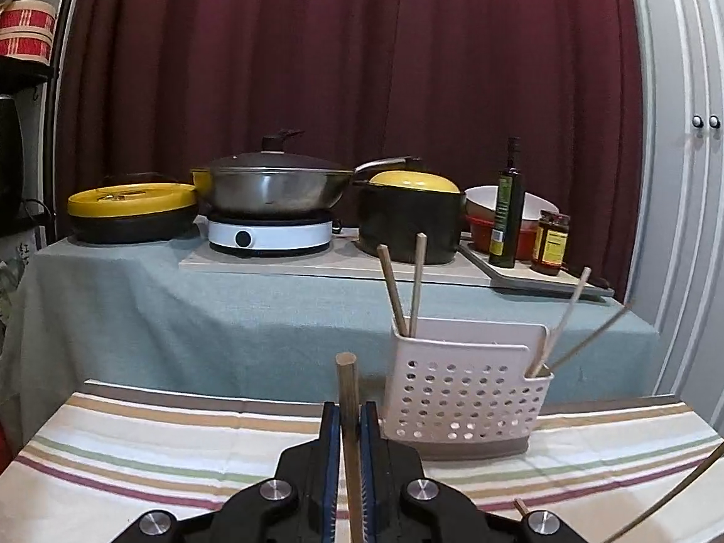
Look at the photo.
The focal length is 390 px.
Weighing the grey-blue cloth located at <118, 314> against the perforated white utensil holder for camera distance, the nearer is the perforated white utensil holder.
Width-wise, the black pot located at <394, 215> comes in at 143 mm.
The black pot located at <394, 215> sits 706 mm from the camera.
